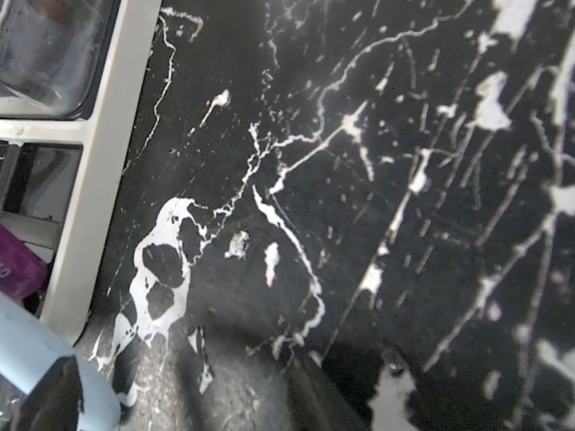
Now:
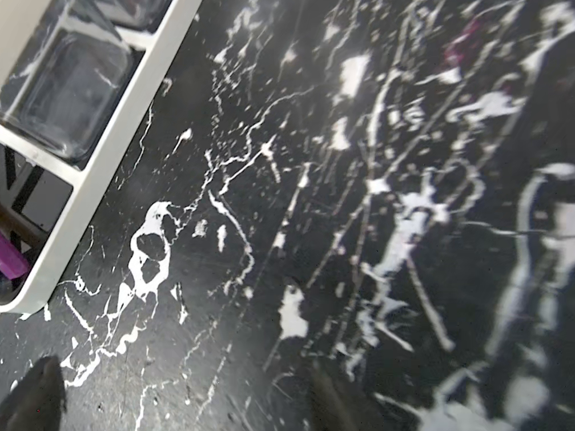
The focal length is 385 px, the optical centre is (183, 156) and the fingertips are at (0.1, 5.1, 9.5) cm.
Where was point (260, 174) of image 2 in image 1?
[340, 166]
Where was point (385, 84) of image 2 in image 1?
out of view
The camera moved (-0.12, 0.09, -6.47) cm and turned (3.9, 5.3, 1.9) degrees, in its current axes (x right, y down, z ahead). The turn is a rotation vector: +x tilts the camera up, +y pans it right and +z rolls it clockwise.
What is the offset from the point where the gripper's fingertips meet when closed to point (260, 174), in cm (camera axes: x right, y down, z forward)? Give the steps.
Match in image 1: (340, 166)
Lens distortion: small
Corrected for the turn = (340, 166) rotated by (-3.9, -5.3, -1.9) degrees = (301, 187)
Disparity in x = 301 − 260 = 41 px
Pixels from centre = 301 − 183 = 118 px
Depth = (focal length × move right − pixels from centre × move ahead) / disparity = (385 × (-0.12) − 118 × (-6.47)) / 41 = (-46.2 − (-763.46)) / 41 = 717.26 / 41 = 17.5 cm
Right of the camera = (x − centre x) × depth / focal length = (260 − 183) × 17.5 / 385 = 3.5 cm
Down from the camera = (y − centre y) × depth / focal length = (174 − 156) × 17.5 / 385 = 0.8 cm
From the fingertips = (right, down, depth) − fingertips = (3.5, 0.8, 17.5) − (0.1, 5.1, 9.5) = (3.4, -4.3, 8.0) cm
Between the fingers? no
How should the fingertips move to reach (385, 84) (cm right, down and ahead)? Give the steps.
Match in image 1: out of view, so can't triangulate
Depth ≈ 16.7 cm
Right of the camera ≈ 8.8 cm
Down from the camera ≈ -2.9 cm
From the fingertips = (right, down, depth) − fingertips = (8.8, -2.9, 16.7) − (0.1, 5.1, 9.5) = (8.7, -8.0, 7.2) cm
Between the fingers? no
